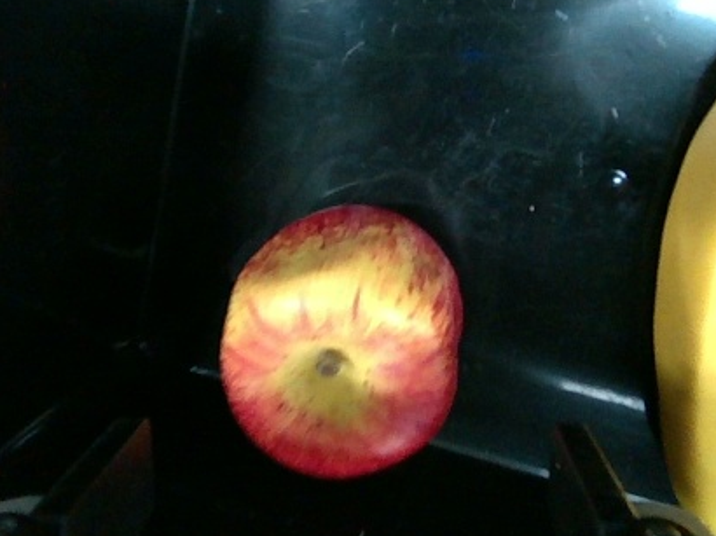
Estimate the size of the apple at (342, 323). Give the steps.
Actual span ≈ 7.6 cm
Endpoints: (327, 479), (354, 204)
Apparent span = sqrt((354 - 327)^2 + (479 - 204)^2) = 276 px
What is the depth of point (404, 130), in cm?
22.2
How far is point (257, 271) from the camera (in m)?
0.181
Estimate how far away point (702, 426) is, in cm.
18.7
